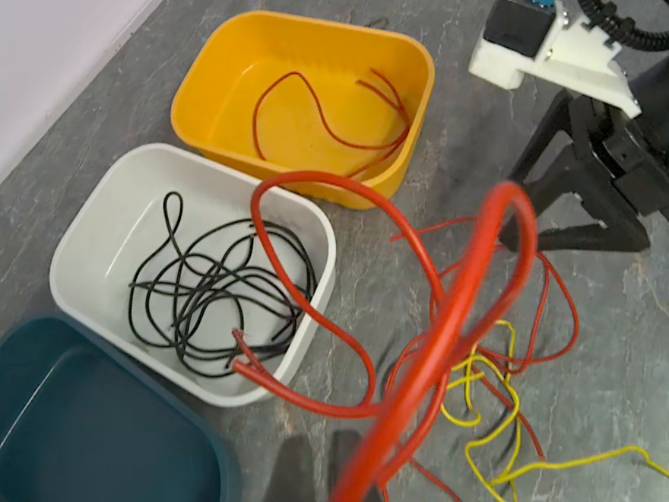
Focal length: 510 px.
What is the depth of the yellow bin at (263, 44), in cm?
52.0
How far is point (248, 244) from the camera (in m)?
0.49
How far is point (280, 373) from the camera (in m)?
0.37
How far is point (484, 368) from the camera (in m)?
0.40
